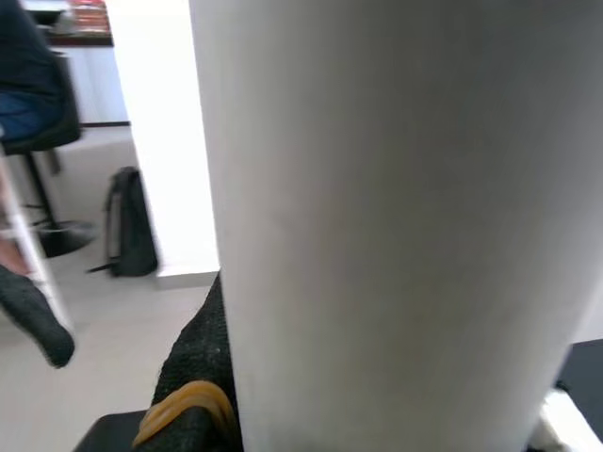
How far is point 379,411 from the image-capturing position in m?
0.06

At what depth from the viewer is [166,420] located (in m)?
0.06

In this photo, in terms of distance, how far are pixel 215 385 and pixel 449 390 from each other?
0.126 feet

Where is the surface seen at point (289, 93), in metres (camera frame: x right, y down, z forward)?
(-0.001, -0.015, 0.044)

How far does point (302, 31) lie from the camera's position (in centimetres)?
4.1

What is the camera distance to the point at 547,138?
4.2 cm

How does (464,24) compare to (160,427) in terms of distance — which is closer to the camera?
(464,24)

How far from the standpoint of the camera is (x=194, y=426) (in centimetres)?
6.2

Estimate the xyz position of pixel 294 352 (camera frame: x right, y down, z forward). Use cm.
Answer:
(-0.1, 2.0, 5.8)

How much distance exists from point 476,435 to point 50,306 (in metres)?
0.21

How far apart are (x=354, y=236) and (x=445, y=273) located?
0.01 metres

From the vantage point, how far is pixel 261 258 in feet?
0.18

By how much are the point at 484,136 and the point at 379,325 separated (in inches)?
1.09

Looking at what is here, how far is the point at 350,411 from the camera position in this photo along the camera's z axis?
0.198 ft

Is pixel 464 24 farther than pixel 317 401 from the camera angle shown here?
No

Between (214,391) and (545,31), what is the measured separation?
68 millimetres

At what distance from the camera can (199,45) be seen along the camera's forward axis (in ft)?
0.17

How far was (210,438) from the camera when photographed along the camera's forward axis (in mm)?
63

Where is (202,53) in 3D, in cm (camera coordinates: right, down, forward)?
(-1.3, -2.3, 5.0)

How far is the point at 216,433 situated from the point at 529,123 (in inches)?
2.54
